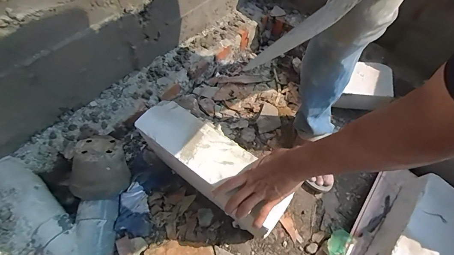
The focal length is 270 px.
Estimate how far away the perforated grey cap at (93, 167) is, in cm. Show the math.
Endpoints: (64, 181), (130, 181)
Actual size ≈ 15.4 cm
Size in pixels = 130 - 64 = 66 px
Distance = focal length * actual size / size in pixels = 270 * 15.4 / 66 = 63.0 cm
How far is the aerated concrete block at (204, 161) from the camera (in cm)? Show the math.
Endpoints: (149, 108), (278, 220)
Actual size ≈ 38.2 cm
Size in pixels = sqrt((278 - 149)^2 + (220 - 108)^2) = 171 px
Distance = focal length * actual size / size in pixels = 270 * 38.2 / 171 = 60.3 cm
